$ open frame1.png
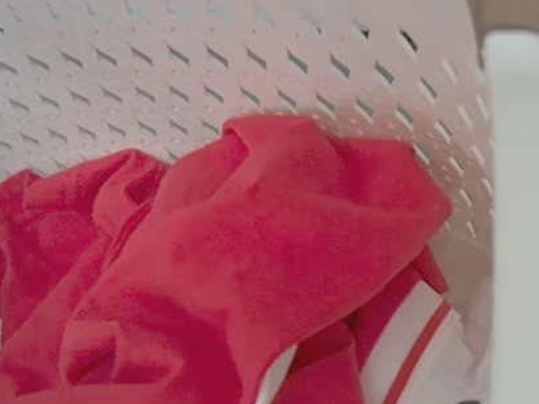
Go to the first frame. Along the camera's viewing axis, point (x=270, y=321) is 13cm out.
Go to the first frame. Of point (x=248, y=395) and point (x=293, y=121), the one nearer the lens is point (x=248, y=395).
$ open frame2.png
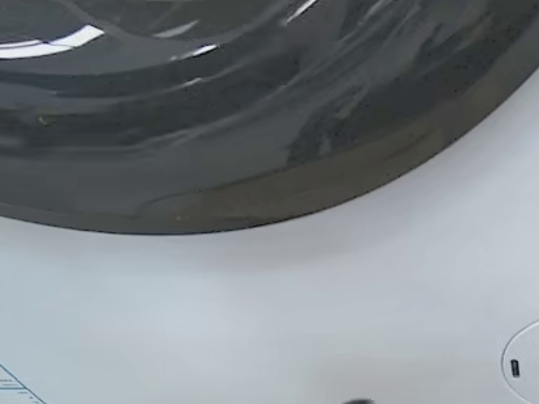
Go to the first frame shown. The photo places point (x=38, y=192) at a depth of 24cm.
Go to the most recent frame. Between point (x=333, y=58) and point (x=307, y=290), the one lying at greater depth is point (x=307, y=290).
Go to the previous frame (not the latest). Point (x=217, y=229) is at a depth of 14cm.
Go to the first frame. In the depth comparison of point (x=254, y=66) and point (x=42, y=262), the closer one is point (x=254, y=66).
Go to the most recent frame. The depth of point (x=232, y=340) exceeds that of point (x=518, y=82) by 22cm.
